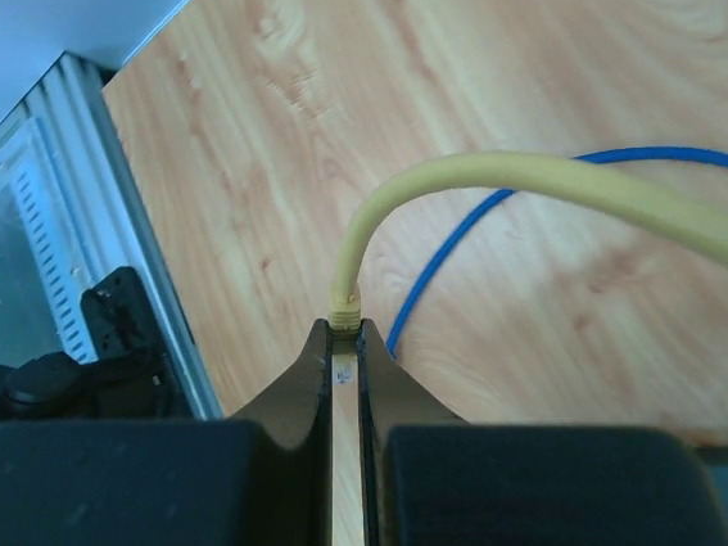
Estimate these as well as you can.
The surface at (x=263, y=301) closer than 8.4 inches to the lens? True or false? false
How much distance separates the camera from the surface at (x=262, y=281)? I'd estimate 35.6 centimetres.
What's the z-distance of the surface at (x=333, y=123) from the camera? Maybe 32.7 centimetres.
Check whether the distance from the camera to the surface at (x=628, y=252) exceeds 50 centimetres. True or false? false
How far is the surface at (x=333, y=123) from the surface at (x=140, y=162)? roughly 18.4 centimetres
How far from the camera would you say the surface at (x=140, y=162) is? Its depth is about 40.7 centimetres.
